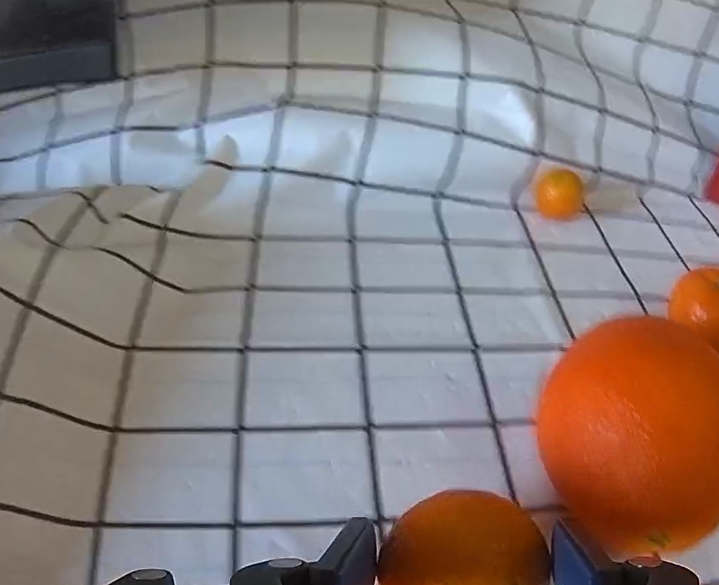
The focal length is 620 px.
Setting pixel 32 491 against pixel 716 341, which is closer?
pixel 32 491

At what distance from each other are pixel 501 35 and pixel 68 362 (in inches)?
11.24

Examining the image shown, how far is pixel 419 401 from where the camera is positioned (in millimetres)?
233

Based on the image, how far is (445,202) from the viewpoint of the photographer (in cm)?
34.0

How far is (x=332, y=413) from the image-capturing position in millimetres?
227

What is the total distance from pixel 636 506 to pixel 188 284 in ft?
0.679

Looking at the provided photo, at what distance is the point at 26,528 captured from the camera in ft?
0.566

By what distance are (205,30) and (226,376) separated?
0.202 metres

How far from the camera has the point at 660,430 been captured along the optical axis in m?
0.154

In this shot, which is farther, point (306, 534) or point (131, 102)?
point (131, 102)

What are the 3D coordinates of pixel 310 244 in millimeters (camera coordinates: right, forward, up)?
(-24, 307, 24)

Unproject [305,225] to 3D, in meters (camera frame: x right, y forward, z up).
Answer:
(-0.028, 0.317, 0.034)

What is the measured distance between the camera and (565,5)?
36.2 centimetres

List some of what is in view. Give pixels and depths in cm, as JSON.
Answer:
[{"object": "small mandarin", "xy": [464, 567], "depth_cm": 11.9}]

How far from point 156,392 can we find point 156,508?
5.0cm

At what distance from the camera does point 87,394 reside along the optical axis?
0.714ft

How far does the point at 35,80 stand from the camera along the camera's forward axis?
0.234m

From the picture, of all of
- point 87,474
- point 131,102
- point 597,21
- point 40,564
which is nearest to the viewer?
point 40,564
